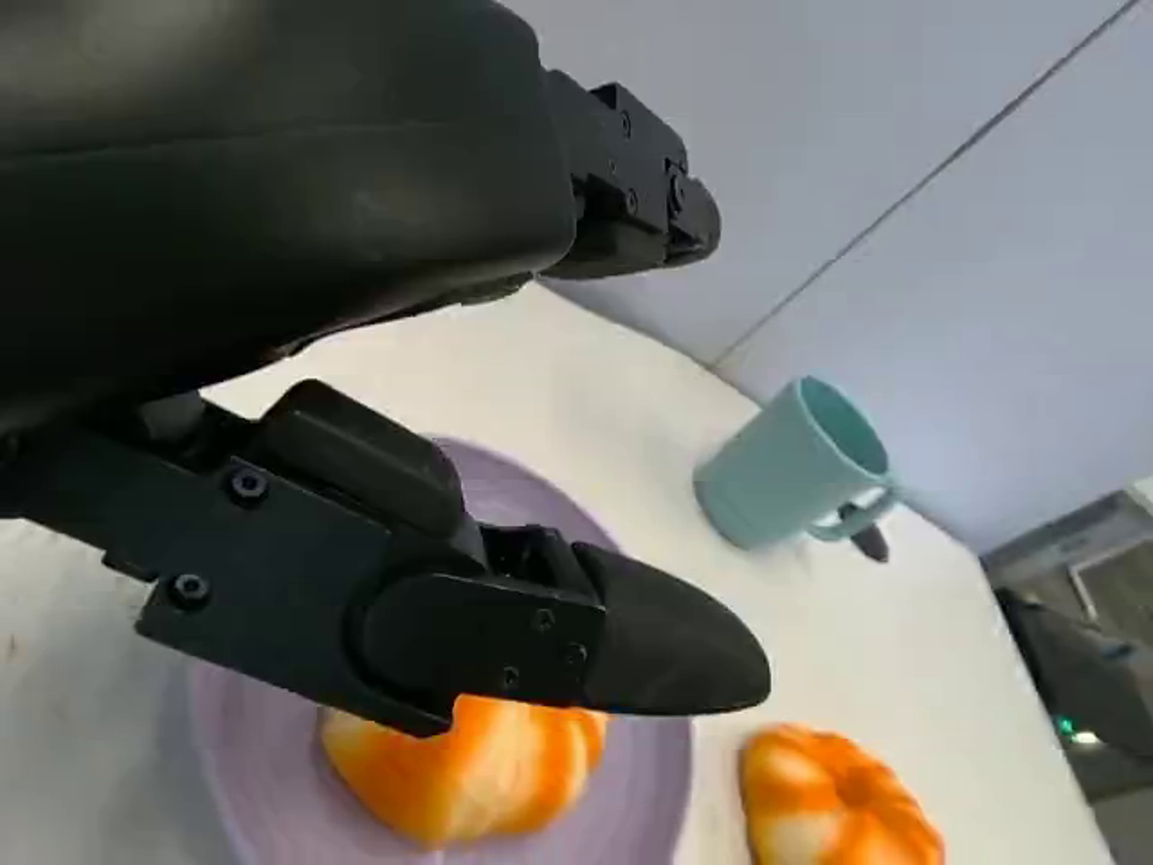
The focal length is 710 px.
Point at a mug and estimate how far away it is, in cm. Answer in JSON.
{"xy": [811, 451], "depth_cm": 40.8}
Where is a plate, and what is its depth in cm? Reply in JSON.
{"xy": [285, 810], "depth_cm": 21.3}
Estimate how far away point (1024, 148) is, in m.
0.438
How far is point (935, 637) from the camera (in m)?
0.566
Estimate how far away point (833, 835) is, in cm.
30.4
